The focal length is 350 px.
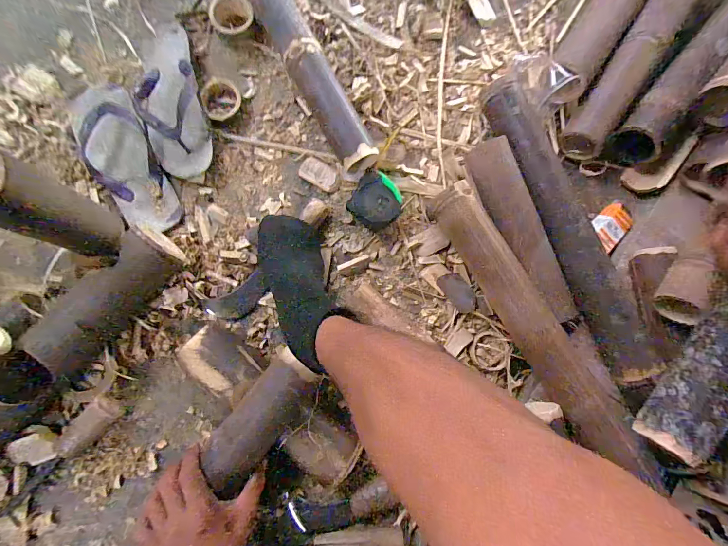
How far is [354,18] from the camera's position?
0.596 m

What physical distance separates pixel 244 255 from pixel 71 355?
29.5 centimetres

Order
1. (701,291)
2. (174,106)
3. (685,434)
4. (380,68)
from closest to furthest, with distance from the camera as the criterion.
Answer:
(685,434), (701,291), (174,106), (380,68)

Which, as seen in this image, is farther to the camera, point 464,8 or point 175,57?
point 464,8

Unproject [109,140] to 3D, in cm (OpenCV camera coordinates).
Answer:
(-37.2, -19.3, 50.9)

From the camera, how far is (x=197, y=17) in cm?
56.6

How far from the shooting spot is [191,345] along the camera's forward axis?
0.484 metres

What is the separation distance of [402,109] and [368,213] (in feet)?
0.621

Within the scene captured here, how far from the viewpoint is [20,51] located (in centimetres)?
54.0

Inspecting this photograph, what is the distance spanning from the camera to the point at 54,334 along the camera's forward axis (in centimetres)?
49.0

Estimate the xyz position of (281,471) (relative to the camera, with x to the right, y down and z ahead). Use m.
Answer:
(-0.113, 0.271, 0.477)

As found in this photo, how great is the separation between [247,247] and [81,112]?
12.40 inches

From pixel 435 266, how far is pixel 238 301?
0.317 meters

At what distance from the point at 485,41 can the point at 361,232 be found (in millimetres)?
419

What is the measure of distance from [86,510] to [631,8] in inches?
45.59

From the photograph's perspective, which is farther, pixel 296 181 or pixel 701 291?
pixel 296 181

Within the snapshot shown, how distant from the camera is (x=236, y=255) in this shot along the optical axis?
0.538 metres

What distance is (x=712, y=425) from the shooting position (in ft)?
1.171

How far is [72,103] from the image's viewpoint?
0.531m

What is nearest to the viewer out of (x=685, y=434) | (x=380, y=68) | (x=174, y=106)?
(x=685, y=434)

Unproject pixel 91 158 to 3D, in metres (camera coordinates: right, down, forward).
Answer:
(-0.393, -0.164, 0.502)

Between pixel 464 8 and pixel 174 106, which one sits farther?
pixel 464 8

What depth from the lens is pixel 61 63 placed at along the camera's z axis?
1.797ft
